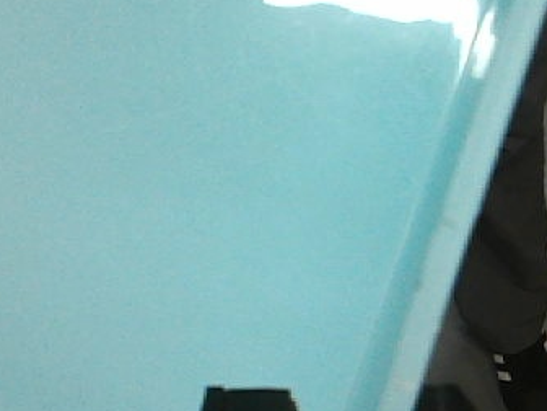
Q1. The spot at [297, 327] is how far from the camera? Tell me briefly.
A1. About 8.0 inches from the camera.

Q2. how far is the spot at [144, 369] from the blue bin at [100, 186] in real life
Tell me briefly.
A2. Best guess: 1.9 inches.

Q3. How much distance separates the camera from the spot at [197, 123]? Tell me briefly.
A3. I'd say 8.3 inches.

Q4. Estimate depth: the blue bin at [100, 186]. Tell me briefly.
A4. The depth is 8.4 inches.

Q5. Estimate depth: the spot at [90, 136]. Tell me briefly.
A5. 8.4 inches or so.

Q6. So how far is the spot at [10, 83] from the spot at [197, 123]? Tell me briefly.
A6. Roughly 2.0 inches in a straight line.

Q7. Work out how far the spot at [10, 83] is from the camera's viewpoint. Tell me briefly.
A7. Looks like 8.5 inches.

